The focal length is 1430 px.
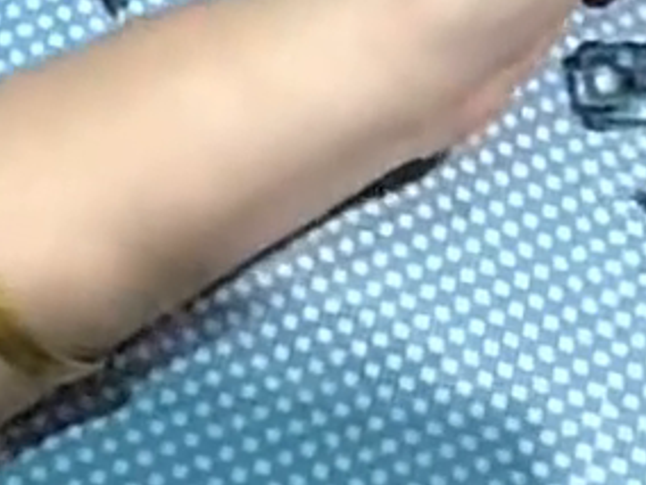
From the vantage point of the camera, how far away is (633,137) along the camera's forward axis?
31.2cm

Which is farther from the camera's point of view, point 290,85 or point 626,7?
point 626,7

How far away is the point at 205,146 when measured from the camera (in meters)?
0.238

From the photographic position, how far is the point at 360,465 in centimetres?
29.4

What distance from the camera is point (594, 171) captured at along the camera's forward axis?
31.0 centimetres

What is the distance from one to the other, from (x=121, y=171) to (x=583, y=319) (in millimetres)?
111

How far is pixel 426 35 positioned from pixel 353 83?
14mm

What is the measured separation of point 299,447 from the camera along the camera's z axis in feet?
0.971

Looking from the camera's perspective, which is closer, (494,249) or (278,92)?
(278,92)

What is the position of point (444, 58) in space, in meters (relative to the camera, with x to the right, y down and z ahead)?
(0.020, -0.030, 0.232)

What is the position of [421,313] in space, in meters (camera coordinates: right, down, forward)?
(0.021, 0.015, 0.303)

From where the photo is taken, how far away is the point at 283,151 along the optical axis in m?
0.239

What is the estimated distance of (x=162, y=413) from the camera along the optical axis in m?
0.300

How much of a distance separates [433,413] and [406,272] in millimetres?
31

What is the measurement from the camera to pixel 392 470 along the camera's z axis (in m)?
0.293

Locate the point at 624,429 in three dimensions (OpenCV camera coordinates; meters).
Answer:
(0.063, 0.039, 0.293)

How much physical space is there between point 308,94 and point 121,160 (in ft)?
0.108

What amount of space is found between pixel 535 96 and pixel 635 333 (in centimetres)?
5.8

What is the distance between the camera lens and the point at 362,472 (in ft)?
0.962

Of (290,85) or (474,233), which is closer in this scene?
(290,85)
